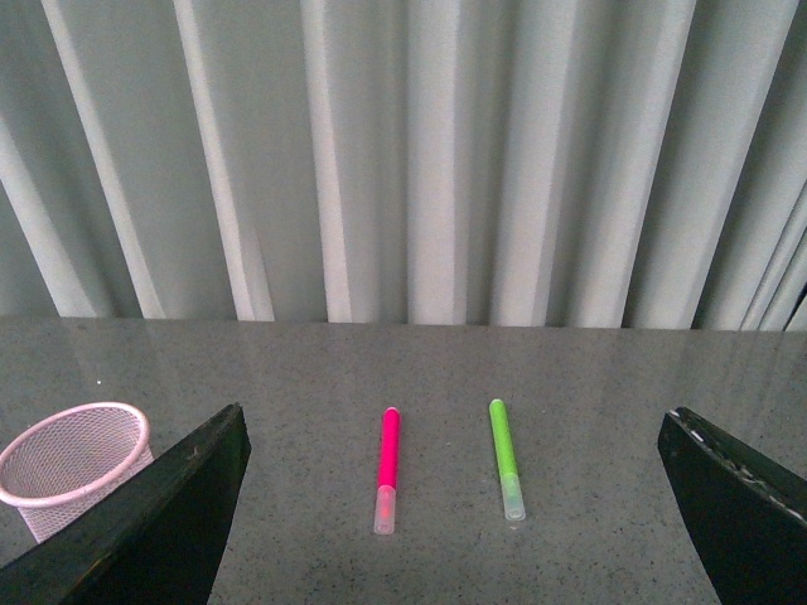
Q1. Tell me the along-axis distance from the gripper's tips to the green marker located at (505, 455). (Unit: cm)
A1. about 23.8 centimeters

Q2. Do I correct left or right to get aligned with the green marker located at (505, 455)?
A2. right

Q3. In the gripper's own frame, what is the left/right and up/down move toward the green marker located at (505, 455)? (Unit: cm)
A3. right 7.9 centimeters, then down 25.9 centimeters

